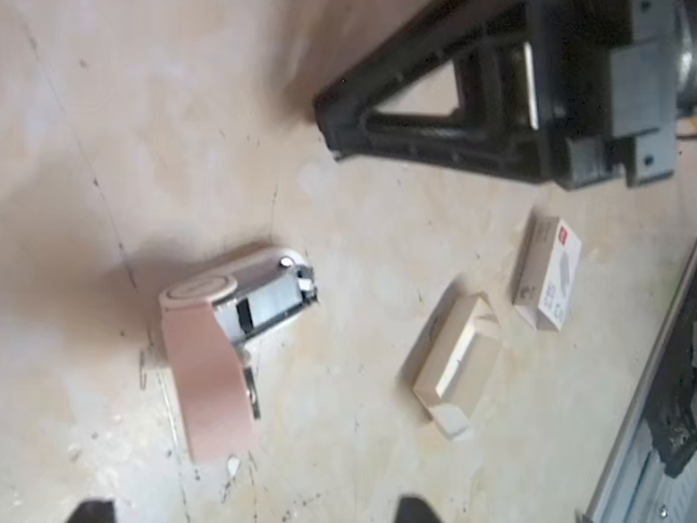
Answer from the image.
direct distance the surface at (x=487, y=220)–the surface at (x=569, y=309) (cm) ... 10.7
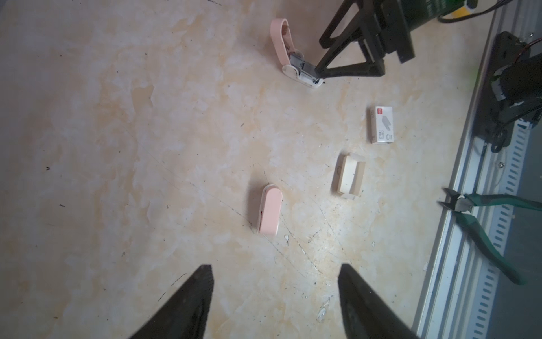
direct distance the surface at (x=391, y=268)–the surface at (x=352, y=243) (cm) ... 7.9
